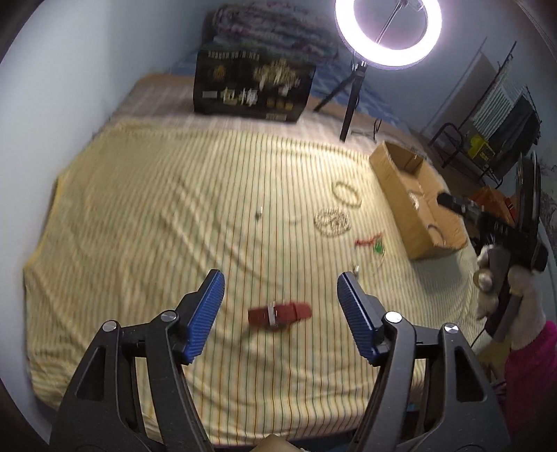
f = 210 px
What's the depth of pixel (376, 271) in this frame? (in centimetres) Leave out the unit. 29.7
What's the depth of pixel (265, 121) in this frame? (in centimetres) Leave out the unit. 42.6
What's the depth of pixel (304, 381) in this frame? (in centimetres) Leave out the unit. 18.9
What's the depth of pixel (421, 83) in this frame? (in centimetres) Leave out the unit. 139.0
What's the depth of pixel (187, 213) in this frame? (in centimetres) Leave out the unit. 26.0
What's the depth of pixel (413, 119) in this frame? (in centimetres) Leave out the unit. 175.7
